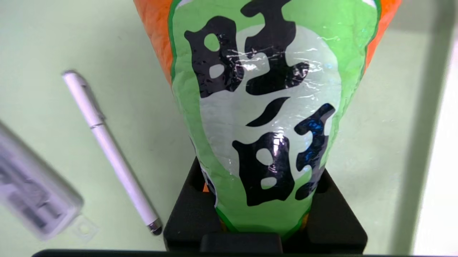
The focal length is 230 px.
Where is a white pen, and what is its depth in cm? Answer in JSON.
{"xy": [75, 81], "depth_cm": 16.9}
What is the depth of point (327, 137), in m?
0.062
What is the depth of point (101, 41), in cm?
17.5
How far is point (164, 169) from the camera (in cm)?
17.2
